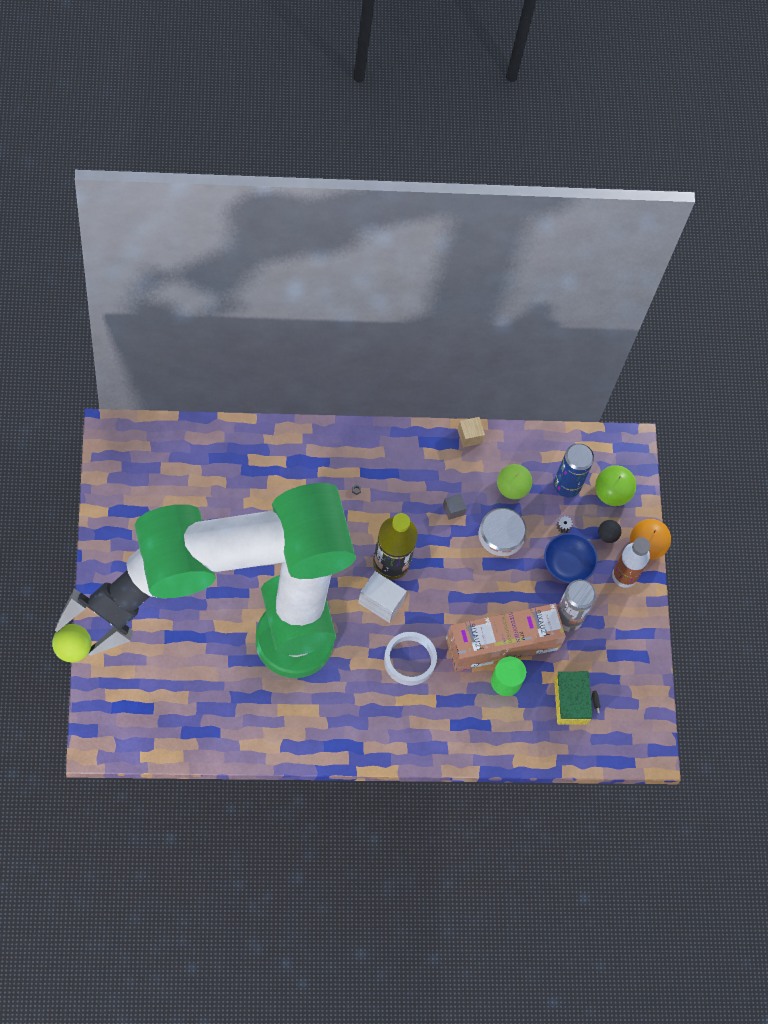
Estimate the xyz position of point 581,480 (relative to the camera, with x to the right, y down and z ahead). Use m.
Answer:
(0.359, -0.057, 3.603)

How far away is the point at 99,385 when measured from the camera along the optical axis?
4.168 metres

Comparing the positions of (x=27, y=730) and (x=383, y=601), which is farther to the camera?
(x=27, y=730)

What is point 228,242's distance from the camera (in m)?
3.629

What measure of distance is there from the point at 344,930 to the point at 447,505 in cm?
100.4

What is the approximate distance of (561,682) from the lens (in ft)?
11.451

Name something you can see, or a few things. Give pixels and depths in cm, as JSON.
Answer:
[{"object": "block", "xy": [471, 432], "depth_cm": 366.6}]

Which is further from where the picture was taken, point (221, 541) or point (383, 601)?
point (383, 601)

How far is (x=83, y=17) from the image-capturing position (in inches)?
191.86

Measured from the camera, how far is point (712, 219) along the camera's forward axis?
4.806 meters

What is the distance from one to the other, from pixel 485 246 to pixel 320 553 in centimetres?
92.0

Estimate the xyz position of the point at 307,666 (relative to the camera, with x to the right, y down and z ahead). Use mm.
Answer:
(-134, 271, 3468)

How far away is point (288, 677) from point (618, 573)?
0.626 metres

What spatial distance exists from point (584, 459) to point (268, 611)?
645 millimetres

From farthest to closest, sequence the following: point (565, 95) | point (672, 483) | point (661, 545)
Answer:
point (565, 95)
point (672, 483)
point (661, 545)

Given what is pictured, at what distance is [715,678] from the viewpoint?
14.276ft

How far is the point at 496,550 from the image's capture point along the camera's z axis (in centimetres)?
359.1

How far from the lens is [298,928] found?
159.98 inches
